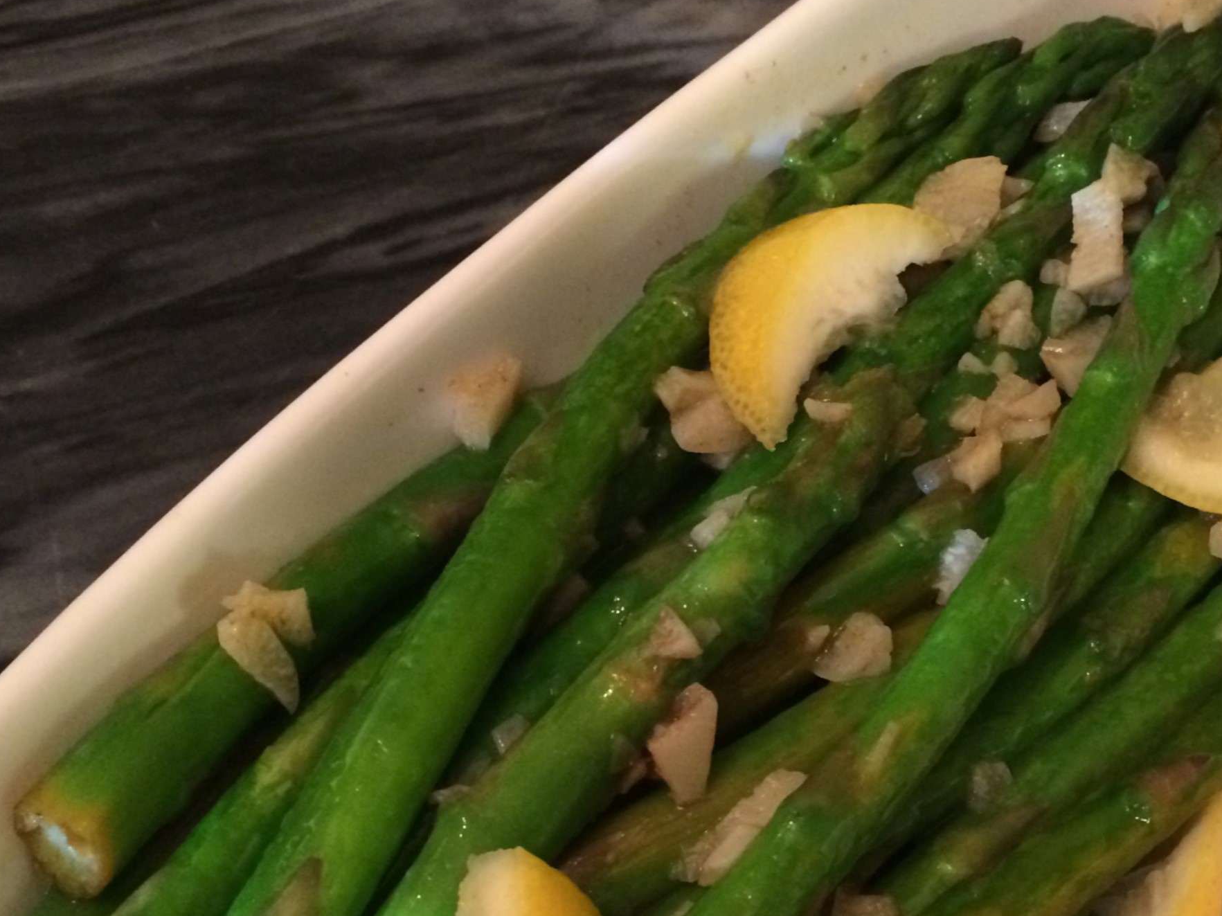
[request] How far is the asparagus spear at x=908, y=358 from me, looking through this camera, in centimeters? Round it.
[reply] About 20 centimeters.
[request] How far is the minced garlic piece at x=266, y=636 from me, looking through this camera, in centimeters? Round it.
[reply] About 18 centimeters.
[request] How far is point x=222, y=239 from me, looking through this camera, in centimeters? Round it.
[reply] About 24 centimeters.
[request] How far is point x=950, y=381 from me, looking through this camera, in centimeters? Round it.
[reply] About 20 centimeters.
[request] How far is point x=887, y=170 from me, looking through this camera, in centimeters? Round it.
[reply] About 20 centimeters.
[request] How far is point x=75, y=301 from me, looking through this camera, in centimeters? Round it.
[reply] About 24 centimeters.
